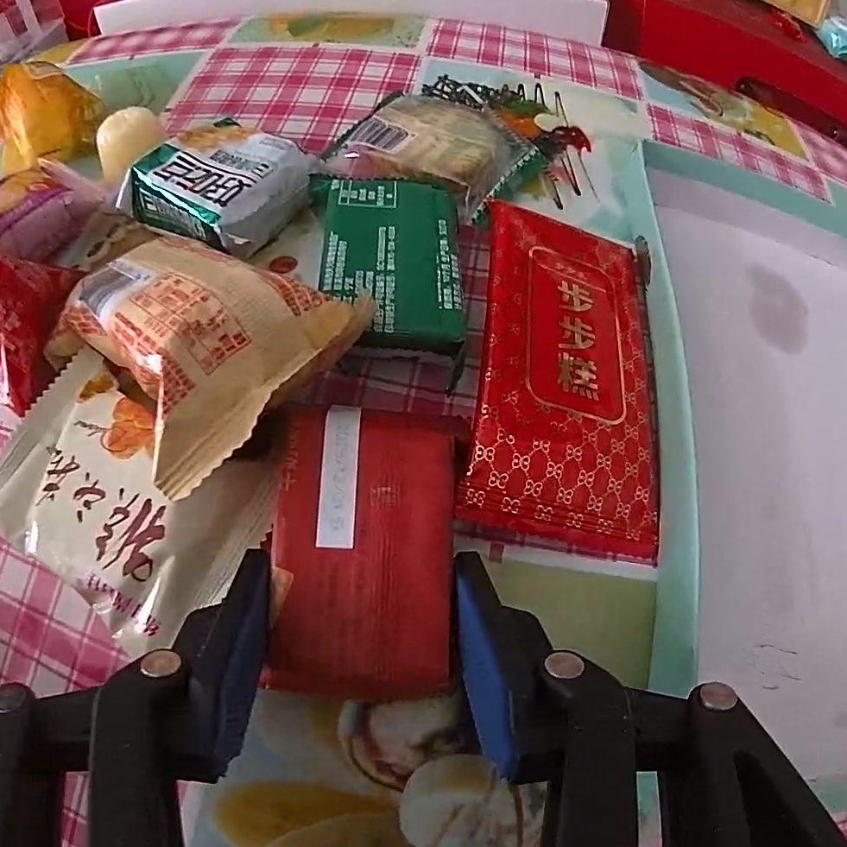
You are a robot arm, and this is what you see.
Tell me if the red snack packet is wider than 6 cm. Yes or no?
no
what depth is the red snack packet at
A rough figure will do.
Approximately 11 cm.
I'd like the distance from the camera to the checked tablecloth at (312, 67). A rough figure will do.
24 cm.
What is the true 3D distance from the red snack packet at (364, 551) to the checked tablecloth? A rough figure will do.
It comes to 26 cm.
